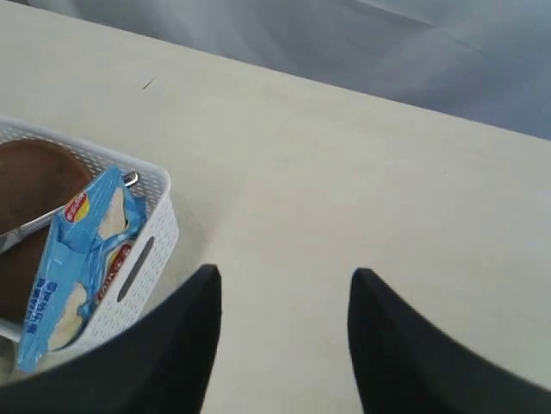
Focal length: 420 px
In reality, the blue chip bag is 0.05 m wide.
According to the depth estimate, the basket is 0.31 m from the camera.
